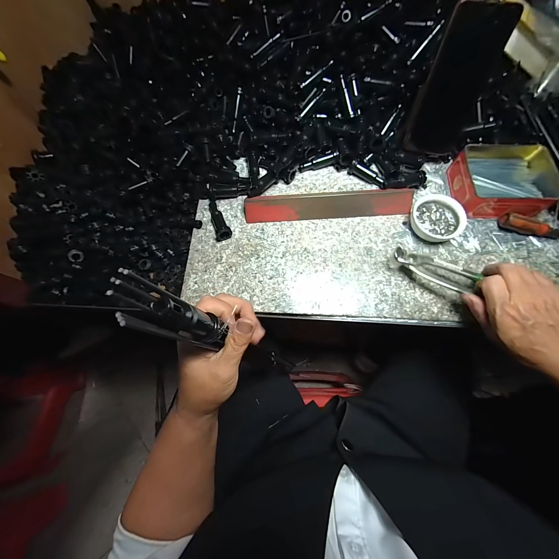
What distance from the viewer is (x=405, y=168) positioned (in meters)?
0.41

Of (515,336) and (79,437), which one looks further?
(79,437)

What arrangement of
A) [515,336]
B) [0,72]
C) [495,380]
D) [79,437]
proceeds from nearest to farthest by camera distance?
[515,336], [0,72], [495,380], [79,437]

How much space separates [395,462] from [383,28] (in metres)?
0.60

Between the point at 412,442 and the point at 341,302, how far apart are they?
25.2 cm

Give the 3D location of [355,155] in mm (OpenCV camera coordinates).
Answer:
(126, -203, 412)

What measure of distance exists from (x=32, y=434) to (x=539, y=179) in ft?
5.26

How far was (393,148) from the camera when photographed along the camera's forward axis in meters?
0.41

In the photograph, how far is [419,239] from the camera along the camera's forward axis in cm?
38.1

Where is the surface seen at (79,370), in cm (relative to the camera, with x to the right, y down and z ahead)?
(-87.3, 39.6, 109.3)

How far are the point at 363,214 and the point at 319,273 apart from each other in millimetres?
124

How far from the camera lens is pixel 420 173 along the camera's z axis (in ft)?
1.32

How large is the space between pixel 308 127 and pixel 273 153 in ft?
0.23

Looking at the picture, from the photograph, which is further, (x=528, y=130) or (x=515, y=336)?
(x=528, y=130)

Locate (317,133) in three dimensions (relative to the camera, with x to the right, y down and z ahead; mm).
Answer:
(63, -242, 415)

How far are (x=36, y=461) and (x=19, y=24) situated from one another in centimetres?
131.2

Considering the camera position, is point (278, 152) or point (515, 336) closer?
point (515, 336)

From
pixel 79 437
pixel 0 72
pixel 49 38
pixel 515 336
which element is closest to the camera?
pixel 515 336

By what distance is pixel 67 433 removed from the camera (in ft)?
3.43

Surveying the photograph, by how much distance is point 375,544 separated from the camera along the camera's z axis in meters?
0.19

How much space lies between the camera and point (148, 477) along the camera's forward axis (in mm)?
242

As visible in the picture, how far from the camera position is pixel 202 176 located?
408mm

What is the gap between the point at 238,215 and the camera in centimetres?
41.1
